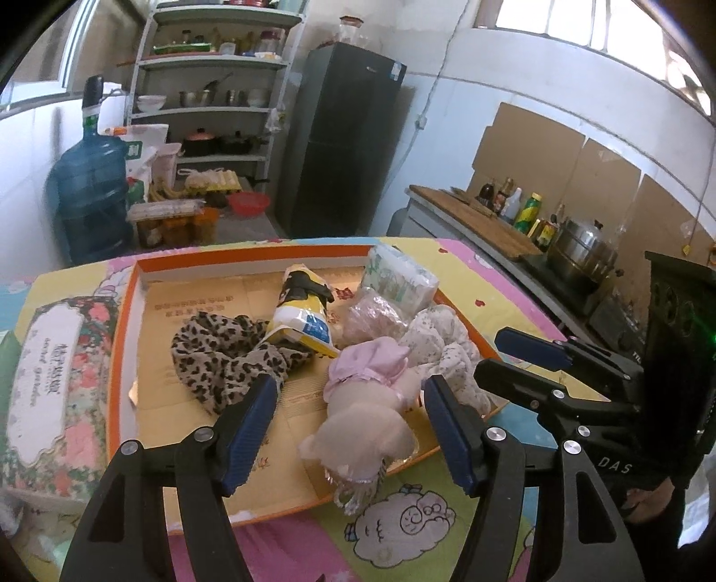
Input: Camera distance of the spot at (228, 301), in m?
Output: approx. 0.238 meters
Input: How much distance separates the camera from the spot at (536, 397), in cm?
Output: approx. 11.1 centimeters
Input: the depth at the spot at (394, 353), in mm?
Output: approx. 165 millimeters
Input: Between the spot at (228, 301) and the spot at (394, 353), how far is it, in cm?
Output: approx. 16.2 centimeters
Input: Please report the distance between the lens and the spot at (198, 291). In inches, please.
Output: approx. 9.2 inches
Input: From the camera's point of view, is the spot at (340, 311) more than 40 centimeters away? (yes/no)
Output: no
